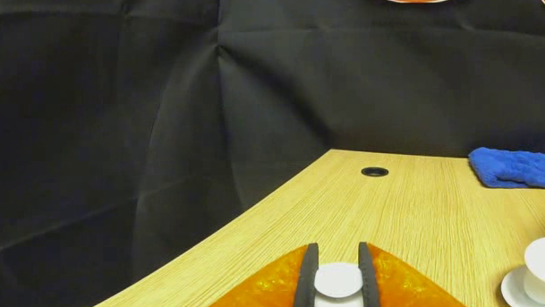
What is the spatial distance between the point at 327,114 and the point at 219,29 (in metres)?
0.370

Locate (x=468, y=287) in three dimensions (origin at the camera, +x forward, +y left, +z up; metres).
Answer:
(0.191, -0.168, -0.148)

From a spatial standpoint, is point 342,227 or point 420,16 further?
point 420,16

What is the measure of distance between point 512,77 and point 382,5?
344mm

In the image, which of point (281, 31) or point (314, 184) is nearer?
point (314, 184)

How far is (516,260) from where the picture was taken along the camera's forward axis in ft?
0.659

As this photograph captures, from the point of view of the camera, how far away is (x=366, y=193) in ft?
1.466

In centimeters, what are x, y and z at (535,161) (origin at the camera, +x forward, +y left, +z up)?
(40.0, -52.5, -3.3)

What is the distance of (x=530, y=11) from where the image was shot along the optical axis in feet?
1.103

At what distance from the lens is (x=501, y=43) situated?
0.412 meters

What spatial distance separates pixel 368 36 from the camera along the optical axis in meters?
0.559

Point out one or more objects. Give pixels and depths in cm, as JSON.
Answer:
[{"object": "desk", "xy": [404, 206], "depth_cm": 38.6}, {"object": "lid", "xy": [337, 304], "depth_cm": 9.8}]

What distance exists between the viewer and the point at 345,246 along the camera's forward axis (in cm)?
30.2

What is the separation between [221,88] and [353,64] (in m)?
0.336

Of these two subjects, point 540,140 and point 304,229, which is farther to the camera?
point 540,140

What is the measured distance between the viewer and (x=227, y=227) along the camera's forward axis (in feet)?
1.184

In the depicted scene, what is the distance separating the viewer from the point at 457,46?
47.4 centimetres

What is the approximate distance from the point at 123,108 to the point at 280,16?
16.81 inches
